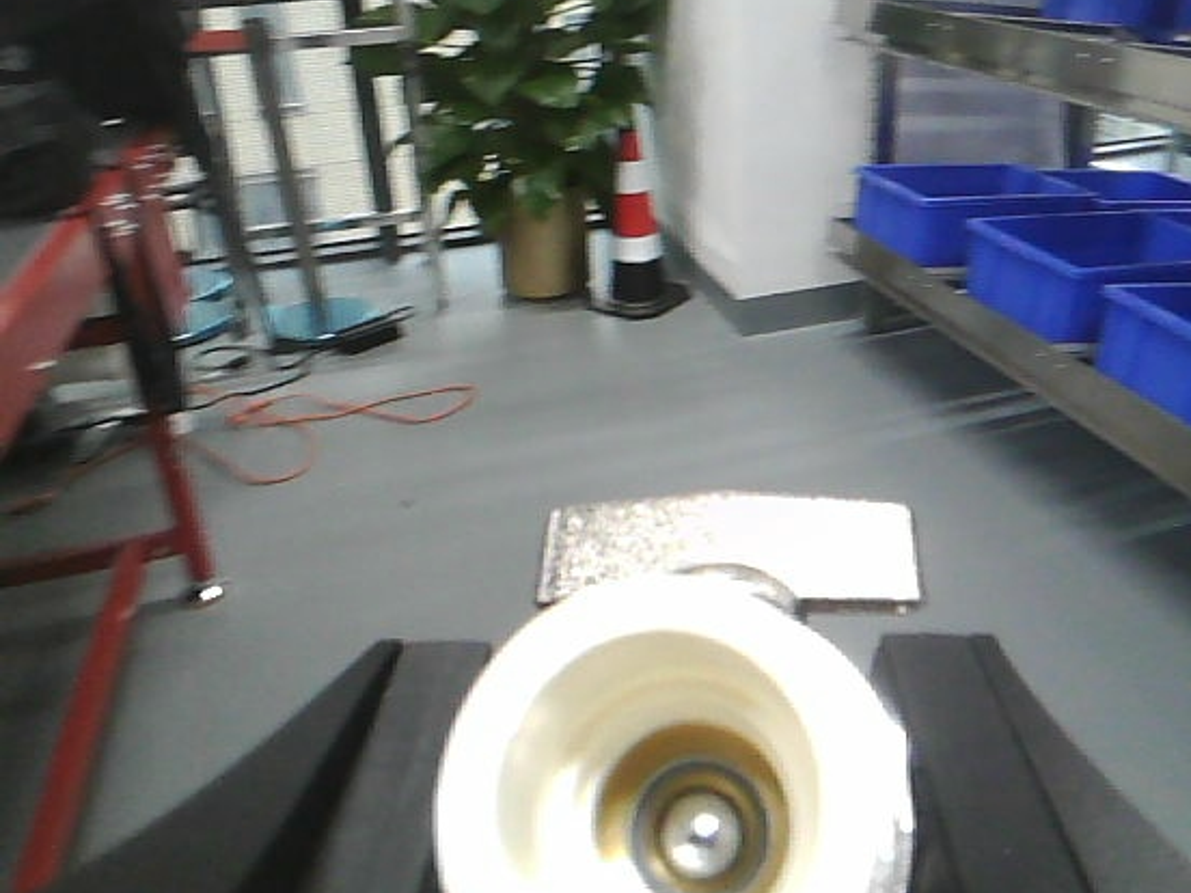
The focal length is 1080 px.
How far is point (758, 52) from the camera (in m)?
2.477
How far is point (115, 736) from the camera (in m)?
1.604
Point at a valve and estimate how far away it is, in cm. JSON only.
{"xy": [674, 784], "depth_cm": 11.0}
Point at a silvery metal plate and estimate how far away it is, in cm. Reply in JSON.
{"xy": [730, 551], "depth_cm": 27.6}
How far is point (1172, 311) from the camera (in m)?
1.838
